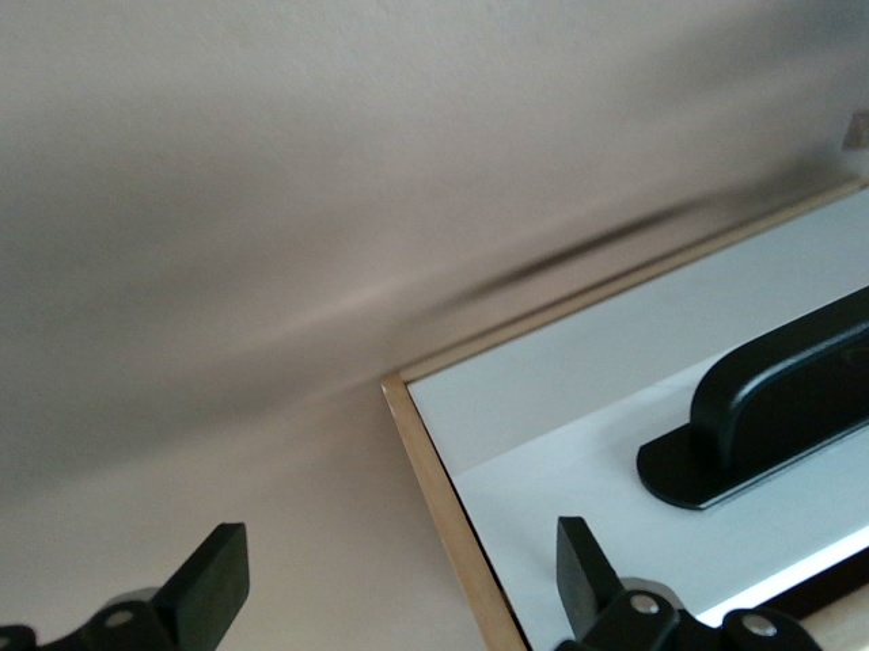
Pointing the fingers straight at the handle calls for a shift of 14 centimeters right and 3 centimeters up.
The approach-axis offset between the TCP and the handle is 4 centimeters.
